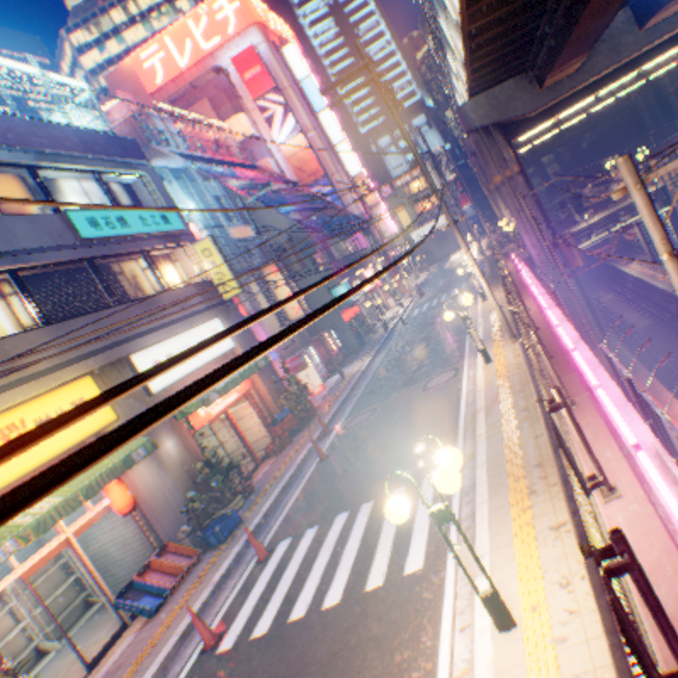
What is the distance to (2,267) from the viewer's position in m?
14.0

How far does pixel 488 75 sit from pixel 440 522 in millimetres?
24873

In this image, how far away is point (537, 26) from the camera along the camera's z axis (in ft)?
68.8

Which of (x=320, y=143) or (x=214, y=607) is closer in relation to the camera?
(x=214, y=607)

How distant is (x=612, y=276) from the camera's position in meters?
45.2

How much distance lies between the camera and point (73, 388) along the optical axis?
1428cm

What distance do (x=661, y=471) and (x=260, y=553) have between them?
8874 mm

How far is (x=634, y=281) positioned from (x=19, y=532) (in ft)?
133

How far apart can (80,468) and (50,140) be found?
19.7 m

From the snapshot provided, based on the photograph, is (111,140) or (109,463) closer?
(109,463)

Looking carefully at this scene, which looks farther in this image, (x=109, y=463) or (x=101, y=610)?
(x=101, y=610)

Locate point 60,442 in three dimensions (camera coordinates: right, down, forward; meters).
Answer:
(-6.07, 2.29, 13.25)

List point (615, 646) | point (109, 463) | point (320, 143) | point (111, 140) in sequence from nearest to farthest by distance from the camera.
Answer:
point (615, 646) < point (109, 463) < point (111, 140) < point (320, 143)

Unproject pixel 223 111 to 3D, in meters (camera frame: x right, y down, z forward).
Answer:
(-10.77, -22.23, 54.46)

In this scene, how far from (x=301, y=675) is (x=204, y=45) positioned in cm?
5705

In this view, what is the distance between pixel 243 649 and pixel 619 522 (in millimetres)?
7018

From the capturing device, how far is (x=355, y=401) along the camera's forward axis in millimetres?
21952

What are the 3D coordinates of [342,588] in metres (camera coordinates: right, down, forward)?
(0.13, 4.20, 9.36)

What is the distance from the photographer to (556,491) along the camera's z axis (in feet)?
25.7

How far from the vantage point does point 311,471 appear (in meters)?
16.6

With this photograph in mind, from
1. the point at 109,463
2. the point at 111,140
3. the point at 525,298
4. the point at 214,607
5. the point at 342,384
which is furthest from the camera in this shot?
the point at 342,384

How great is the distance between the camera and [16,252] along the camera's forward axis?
47.9 ft

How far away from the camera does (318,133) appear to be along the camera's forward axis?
52.9 m
